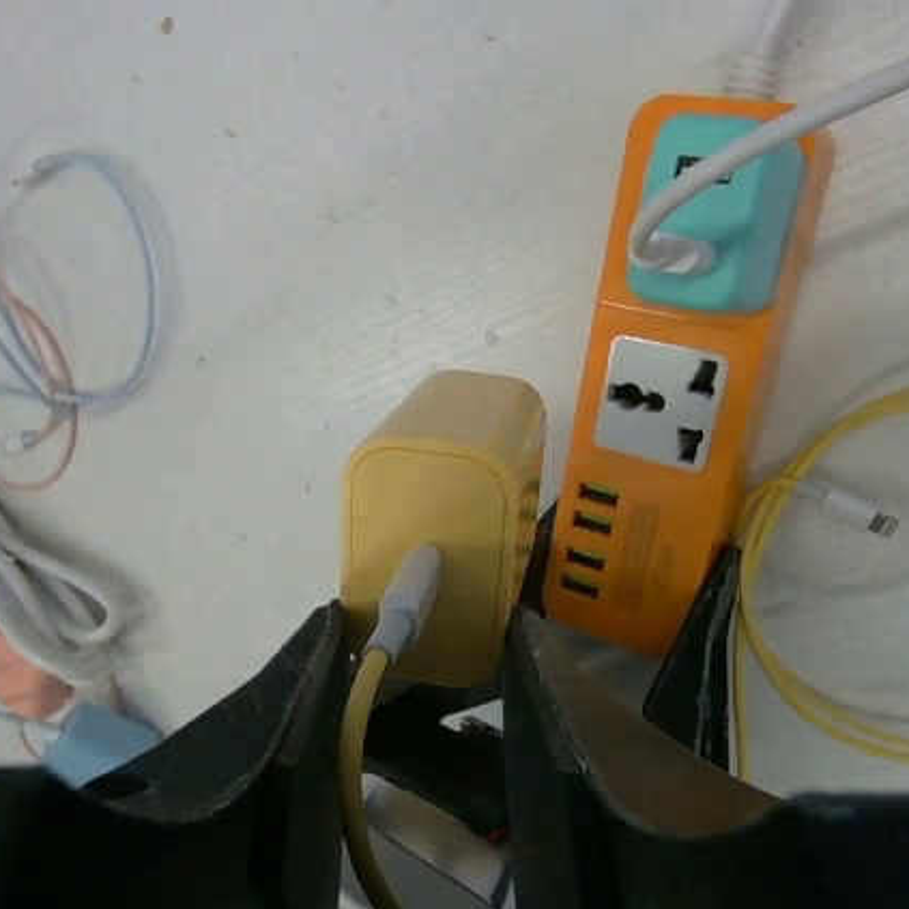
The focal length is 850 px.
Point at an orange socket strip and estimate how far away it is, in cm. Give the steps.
Location: (641, 527)
Edges: (589, 345), (768, 391)
Span in pixels = sqrt((768 - 589)^2 + (391 - 345)^2) = 185 px
Actual span: about 5.1 cm
Depth = focal length * actual span / span in pixels = 850 * 5.1 / 185 = 23.4 cm
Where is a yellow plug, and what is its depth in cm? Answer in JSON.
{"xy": [445, 473], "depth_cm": 12.0}
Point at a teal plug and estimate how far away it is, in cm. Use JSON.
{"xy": [742, 215], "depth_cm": 17.9}
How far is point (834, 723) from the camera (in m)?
0.276
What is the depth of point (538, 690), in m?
0.106
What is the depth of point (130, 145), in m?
0.336
